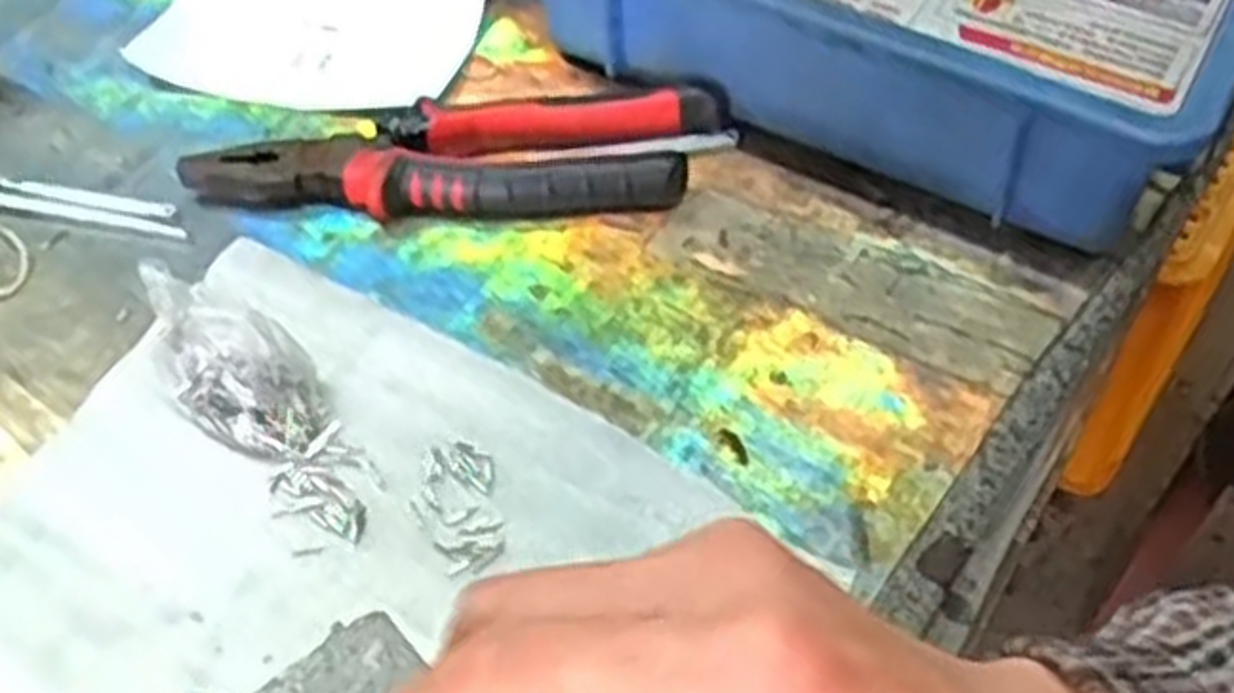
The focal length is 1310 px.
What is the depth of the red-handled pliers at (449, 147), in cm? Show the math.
Edge pixels: (182, 157), (713, 133)
Actual size parallel to the image plane: about 21.8 cm
Apparent size = sqrt((713 - 182)^2 + (157 - 133)^2) = 532 px
Depth = focal length * actual size / apparent size = 1310 * 21.8 / 532 = 53.7 cm
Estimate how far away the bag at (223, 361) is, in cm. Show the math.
Edge pixels: (142, 261), (318, 450)
Actual size parallel to the image plane: about 9.1 cm
Apparent size = sqrt((318 - 142)^2 + (450 - 261)^2) = 258 px
Depth = focal length * actual size / apparent size = 1310 * 9.1 / 258 = 46.2 cm
